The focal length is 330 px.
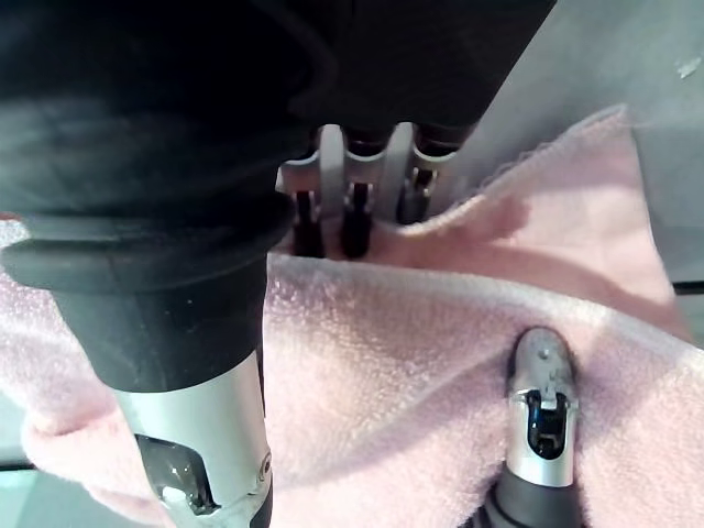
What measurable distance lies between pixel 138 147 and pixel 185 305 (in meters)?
0.028

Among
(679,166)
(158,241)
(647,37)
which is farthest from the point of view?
(679,166)

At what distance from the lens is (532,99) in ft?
0.429

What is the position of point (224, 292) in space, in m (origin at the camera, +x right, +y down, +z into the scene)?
(-0.023, 0.003, 0.064)

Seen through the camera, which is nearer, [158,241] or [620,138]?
[158,241]

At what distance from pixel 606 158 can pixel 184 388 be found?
0.185 metres

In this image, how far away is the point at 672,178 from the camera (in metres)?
0.158

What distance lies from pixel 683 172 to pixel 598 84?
0.075 m

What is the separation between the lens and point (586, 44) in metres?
0.119

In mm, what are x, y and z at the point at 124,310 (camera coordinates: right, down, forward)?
(-41, 6, 62)

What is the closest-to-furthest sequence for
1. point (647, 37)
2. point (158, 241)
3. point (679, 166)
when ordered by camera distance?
point (158, 241) < point (647, 37) < point (679, 166)

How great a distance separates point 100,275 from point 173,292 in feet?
0.037

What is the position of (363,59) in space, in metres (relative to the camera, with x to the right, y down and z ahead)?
(0.004, -0.040, 0.061)

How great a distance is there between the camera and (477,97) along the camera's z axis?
7.6 centimetres

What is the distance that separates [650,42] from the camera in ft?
0.389

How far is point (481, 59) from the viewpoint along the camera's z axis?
0.068 meters

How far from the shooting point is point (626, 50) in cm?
12.1

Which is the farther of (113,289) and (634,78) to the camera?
(634,78)

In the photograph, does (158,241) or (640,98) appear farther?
(640,98)

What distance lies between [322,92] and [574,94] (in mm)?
125

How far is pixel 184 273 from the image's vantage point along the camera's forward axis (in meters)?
0.056

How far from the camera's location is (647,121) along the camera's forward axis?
140 mm
